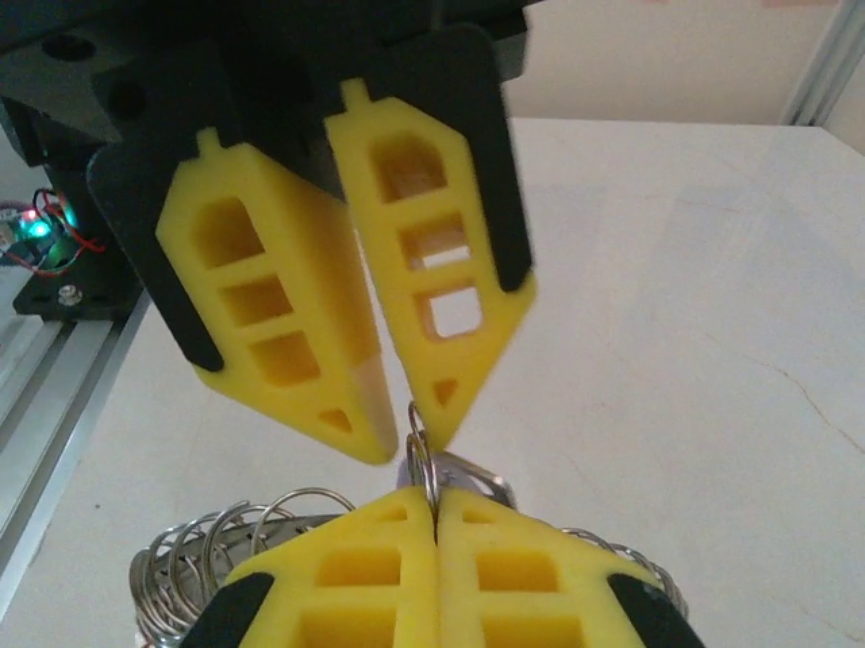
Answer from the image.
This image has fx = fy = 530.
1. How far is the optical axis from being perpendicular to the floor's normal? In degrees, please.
43°
